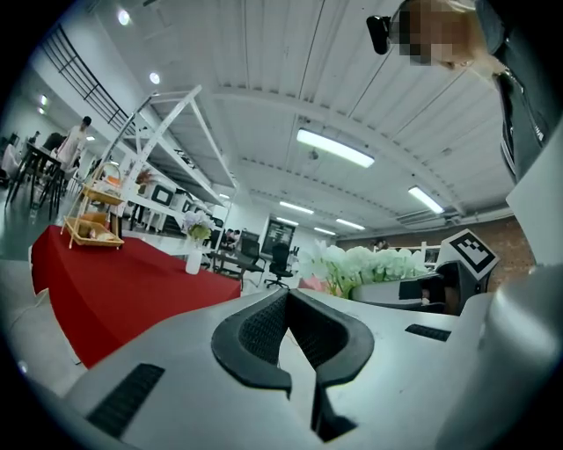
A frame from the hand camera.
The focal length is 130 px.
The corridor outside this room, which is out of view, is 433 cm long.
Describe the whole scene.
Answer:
This is a wide, fisheye view of a large indoor workspace with a white ribbed ceiling and long bright lights. A cloth-covered table with a wooden basket stand and a vase of flowers is on the left, while office chairs and desks are in the background. A gripper fills the foreground, and a person leans in at the upper right.
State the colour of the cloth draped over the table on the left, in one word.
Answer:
Red
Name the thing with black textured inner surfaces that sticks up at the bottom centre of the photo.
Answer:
It is a gripper with two black jaws.
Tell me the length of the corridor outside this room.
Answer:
The corridor outside this room is 433 cm long.
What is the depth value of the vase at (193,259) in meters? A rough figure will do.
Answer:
0.5 m
